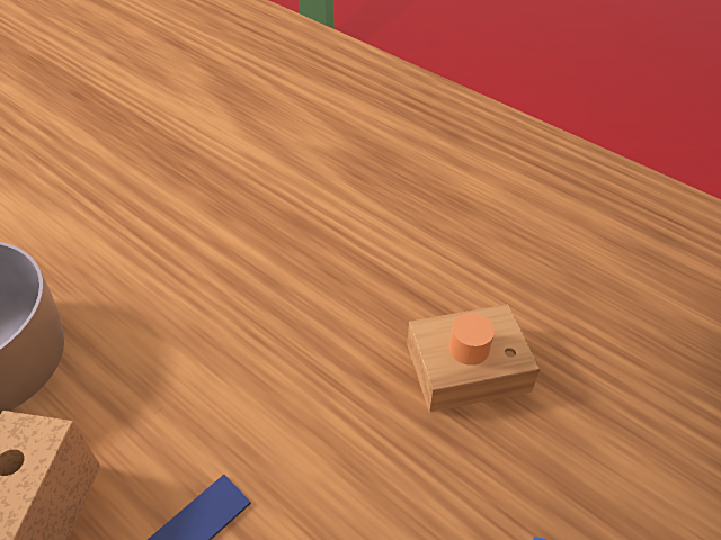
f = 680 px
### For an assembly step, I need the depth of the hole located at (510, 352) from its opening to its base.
0.4 centimeters

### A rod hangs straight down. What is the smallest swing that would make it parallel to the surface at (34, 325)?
0°

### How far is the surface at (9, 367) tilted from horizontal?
88°

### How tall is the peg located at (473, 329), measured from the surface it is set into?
2.2 centimeters

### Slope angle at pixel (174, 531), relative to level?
0°

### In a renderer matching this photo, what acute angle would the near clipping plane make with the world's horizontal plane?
42°

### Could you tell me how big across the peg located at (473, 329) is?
2.8 centimeters

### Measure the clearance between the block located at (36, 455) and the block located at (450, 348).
21.9 centimeters

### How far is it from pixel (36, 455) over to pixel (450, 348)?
26.2 centimeters

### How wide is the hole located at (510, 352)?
0.8 centimeters

